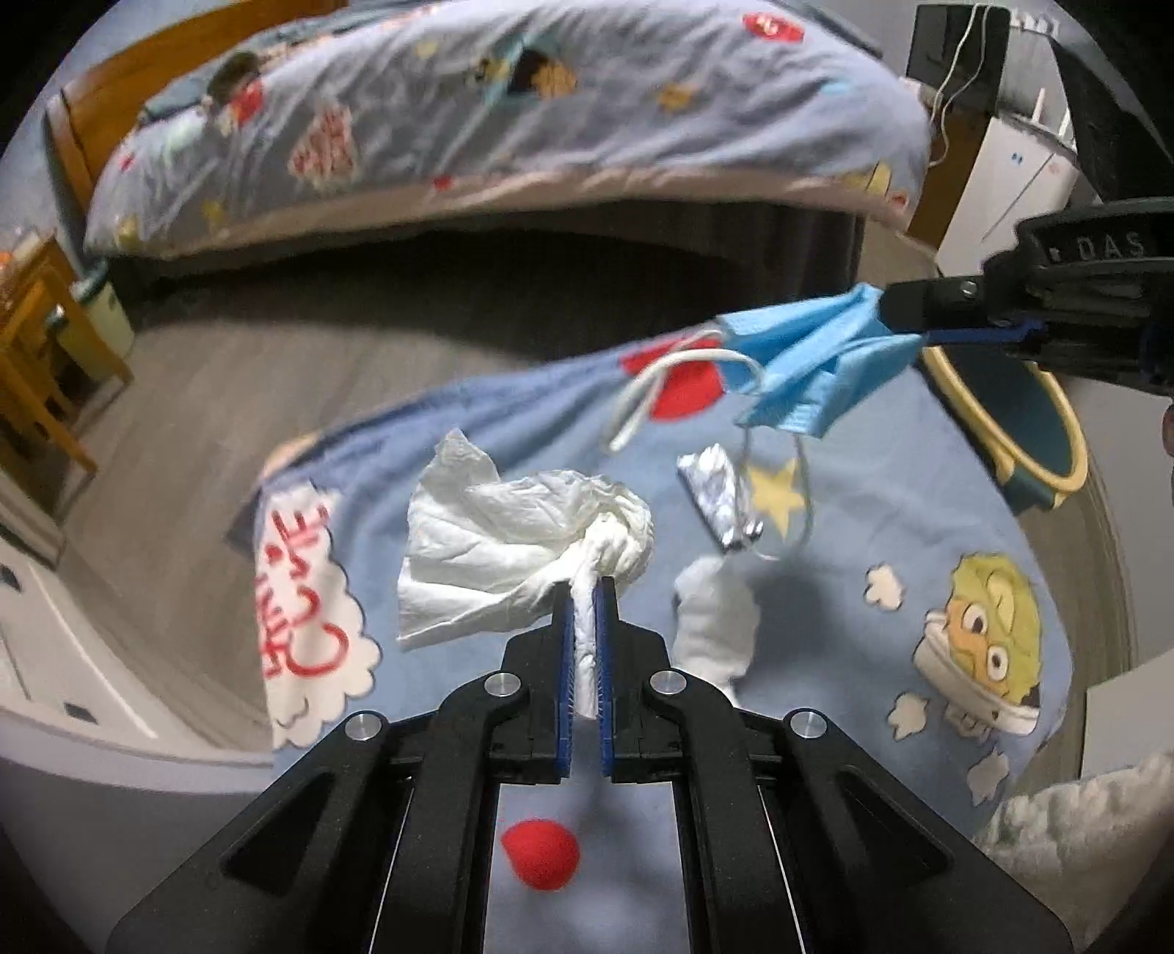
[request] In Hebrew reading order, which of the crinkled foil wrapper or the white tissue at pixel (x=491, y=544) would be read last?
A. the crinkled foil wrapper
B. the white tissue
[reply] B
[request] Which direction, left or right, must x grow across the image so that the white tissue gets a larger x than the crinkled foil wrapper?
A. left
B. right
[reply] A
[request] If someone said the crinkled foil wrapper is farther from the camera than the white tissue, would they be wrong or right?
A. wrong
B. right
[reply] B
